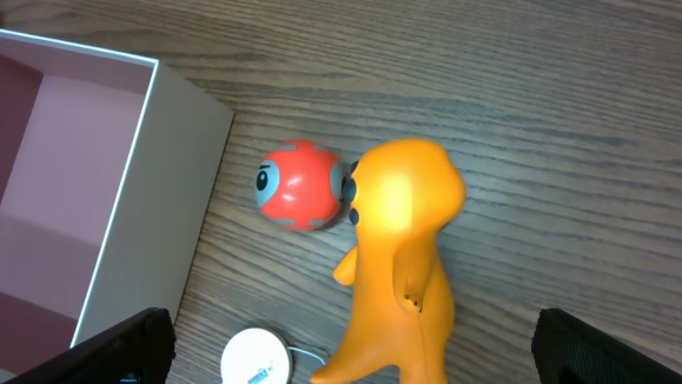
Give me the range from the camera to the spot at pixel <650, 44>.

The spot at pixel <650, 44> sits 24.9 cm from the camera.

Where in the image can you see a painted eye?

<264, 181>

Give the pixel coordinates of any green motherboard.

The camera can't see the green motherboard from here.

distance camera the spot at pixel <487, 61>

From where the picture was taken, the spot at pixel <487, 61> is about 26.8 cm away.

